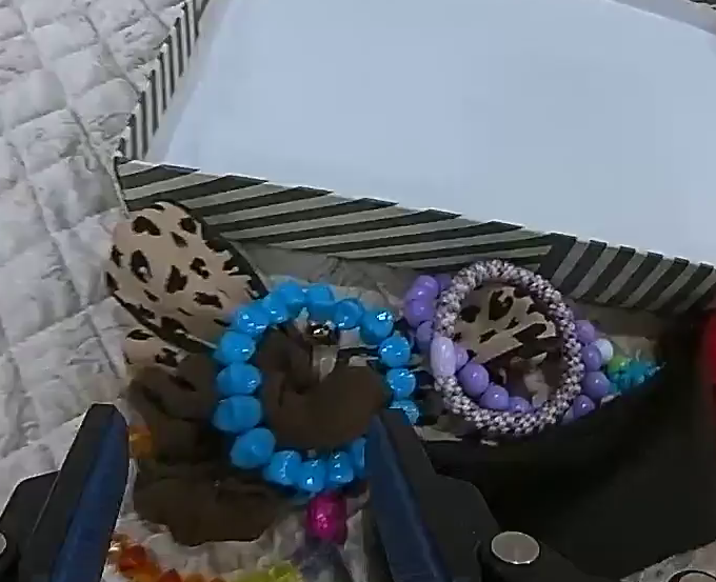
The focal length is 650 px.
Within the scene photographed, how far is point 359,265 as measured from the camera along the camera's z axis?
0.229m

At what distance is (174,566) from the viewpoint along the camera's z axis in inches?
6.39

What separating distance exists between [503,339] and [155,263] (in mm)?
105

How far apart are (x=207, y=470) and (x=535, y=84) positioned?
0.758ft

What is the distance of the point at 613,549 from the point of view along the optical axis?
15.6cm

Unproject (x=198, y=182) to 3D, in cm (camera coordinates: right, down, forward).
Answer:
(-5.0, -3.4, 19.9)

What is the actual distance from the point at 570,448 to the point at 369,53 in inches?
7.98

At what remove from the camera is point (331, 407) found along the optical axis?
0.166 meters

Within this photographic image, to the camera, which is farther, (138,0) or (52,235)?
(138,0)

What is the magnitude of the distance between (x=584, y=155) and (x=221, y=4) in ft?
0.601

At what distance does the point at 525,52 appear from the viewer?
11.98 inches

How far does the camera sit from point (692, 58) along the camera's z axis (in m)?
0.329

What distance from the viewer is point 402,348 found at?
183 millimetres

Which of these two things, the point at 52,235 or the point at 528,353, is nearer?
the point at 528,353

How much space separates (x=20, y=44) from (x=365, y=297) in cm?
22.3

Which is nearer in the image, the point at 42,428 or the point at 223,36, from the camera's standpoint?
the point at 42,428

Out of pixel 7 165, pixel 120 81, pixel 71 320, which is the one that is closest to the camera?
pixel 71 320

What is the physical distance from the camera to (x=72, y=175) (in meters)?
0.238

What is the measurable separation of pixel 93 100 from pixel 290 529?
0.668 feet

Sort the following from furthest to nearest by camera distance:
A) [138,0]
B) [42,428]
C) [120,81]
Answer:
1. [138,0]
2. [120,81]
3. [42,428]

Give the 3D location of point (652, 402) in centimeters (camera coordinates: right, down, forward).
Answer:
(8.4, 3.1, 16.9)

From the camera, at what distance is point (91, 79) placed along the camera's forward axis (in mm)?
271

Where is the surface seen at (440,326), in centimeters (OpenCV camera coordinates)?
(2.4, 1.0, 18.4)
